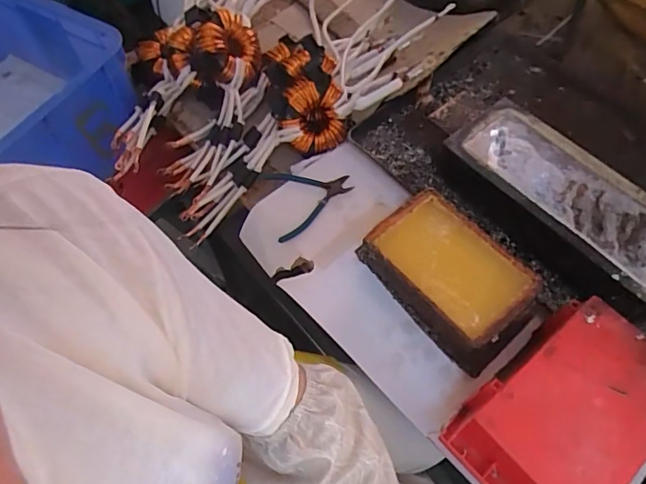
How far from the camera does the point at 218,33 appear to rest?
775 mm

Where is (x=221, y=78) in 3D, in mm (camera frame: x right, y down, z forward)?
(-170, -275, 802)

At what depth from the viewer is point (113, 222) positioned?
22.3 centimetres

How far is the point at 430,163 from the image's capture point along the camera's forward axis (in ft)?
2.505

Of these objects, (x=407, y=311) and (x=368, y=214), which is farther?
(x=368, y=214)

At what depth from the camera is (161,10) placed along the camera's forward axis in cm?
179.1

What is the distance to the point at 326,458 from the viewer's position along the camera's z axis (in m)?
0.349

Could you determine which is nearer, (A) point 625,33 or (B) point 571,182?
(B) point 571,182

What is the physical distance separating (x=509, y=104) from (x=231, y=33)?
0.471m

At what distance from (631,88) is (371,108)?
508mm

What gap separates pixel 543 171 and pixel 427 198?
6.45 inches

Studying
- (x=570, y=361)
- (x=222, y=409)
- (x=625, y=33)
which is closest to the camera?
(x=222, y=409)

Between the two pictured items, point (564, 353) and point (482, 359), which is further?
point (482, 359)

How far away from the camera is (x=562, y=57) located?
90.3cm

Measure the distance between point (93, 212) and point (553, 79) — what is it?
873mm

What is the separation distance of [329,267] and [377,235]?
3.68 inches

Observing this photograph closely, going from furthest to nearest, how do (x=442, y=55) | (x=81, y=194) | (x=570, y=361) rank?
(x=442, y=55) → (x=570, y=361) → (x=81, y=194)

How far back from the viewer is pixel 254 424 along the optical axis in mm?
336

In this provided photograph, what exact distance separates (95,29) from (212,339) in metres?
0.686

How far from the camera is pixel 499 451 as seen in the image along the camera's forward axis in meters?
0.469

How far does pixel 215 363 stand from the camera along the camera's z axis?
0.284 m

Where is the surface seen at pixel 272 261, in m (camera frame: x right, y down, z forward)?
(-0.074, 0.028, 0.704)

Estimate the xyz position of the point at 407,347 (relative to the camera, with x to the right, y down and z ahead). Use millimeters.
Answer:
(111, 138, 624)
